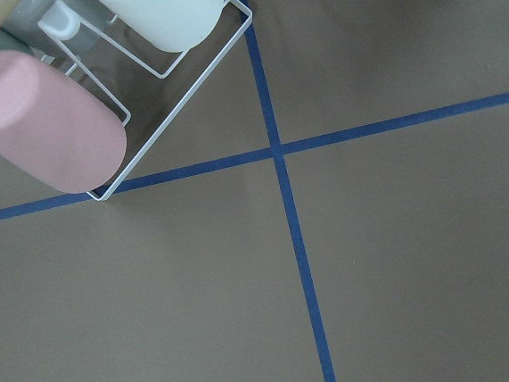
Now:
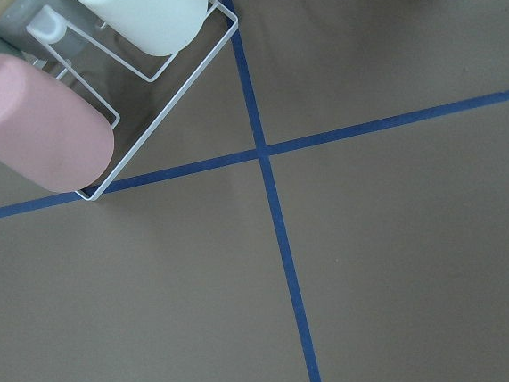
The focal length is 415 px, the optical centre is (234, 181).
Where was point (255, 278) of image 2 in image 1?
[269, 279]
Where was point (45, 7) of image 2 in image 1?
[58, 2]
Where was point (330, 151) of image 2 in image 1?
[346, 150]
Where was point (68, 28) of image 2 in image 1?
[81, 23]
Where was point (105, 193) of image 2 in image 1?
[115, 193]
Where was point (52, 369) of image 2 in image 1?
[62, 372]
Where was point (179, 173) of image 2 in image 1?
[191, 172]
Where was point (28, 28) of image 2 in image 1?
[40, 24]
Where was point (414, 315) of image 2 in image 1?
[431, 318]
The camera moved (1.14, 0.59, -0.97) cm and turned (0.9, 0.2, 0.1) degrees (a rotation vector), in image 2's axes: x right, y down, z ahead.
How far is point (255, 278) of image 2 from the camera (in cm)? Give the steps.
In image 1: (269, 279)
Lens distortion: small
With the camera's turn undone = (269, 279) rotated by (-0.9, -0.2, -0.1) degrees = (268, 286)
Shift in x = 268 - 255 = 13 px
Pixels from centre = 268 - 234 = 34 px
Depth = (focal length * move right - pixels from centre * move ahead) / shift = (415 * 1.14 - 34 * (-0.97)) / 13 = (473.1 - (-32.98)) / 13 = 506.08 / 13 = 38.9 cm
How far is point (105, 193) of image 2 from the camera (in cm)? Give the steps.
In image 1: (115, 193)
Lens distortion: small
With the camera's turn undone = (115, 193) rotated by (-0.9, -0.2, -0.1) degrees = (113, 200)
Shift in x = 113 - 105 = 8 px, too small to triangulate
Depth: about 40.2 cm
